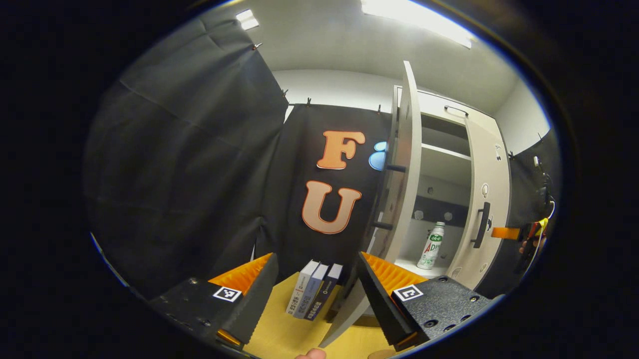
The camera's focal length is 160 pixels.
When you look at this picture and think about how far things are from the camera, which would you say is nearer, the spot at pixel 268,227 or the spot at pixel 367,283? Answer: spot at pixel 367,283
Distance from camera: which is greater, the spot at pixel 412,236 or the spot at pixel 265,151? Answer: spot at pixel 265,151
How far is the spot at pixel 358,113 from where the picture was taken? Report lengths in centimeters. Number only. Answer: 96.9
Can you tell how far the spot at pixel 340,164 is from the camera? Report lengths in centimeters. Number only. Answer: 89.3
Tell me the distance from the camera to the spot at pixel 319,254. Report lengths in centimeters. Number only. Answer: 82.5
